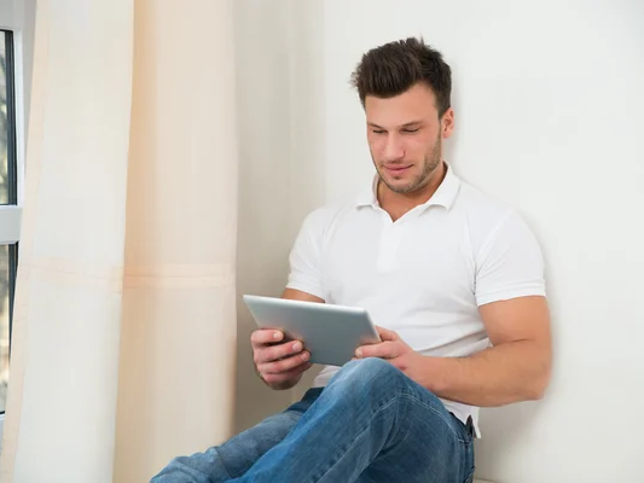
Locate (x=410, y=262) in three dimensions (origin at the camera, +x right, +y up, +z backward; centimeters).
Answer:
(18, -4, -164)

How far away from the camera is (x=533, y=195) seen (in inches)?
65.0

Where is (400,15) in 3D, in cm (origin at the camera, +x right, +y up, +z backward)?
(18, 51, -184)

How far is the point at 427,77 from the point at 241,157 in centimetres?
52

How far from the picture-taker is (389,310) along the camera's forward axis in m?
1.65

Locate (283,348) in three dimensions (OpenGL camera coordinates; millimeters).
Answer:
(-72, -198, -1518)

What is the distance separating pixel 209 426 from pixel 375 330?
45 centimetres

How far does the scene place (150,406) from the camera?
158cm

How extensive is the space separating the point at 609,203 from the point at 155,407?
0.95 meters

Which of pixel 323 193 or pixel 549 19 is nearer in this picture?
pixel 549 19

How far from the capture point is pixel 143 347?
157 centimetres

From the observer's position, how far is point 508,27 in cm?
166

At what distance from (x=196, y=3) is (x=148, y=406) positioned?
0.78 m

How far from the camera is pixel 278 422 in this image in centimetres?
156

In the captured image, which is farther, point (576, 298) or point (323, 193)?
point (323, 193)

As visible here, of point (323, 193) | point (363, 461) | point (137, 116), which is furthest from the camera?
point (323, 193)

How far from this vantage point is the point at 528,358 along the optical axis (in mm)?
1507

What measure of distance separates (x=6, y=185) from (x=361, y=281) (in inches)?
30.5

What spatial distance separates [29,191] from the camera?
1.47 m

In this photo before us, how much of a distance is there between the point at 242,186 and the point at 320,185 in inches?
7.9

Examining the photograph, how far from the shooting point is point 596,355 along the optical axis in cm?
159

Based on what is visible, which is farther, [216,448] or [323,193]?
[323,193]

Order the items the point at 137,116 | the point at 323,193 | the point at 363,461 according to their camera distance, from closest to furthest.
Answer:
1. the point at 363,461
2. the point at 137,116
3. the point at 323,193
